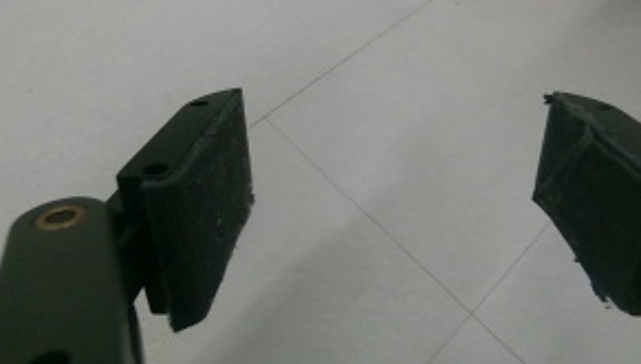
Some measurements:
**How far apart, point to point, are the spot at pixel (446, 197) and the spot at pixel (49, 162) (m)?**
0.128 m

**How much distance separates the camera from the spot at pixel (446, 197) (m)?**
0.151 m

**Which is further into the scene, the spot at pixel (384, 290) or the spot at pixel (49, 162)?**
The spot at pixel (49, 162)

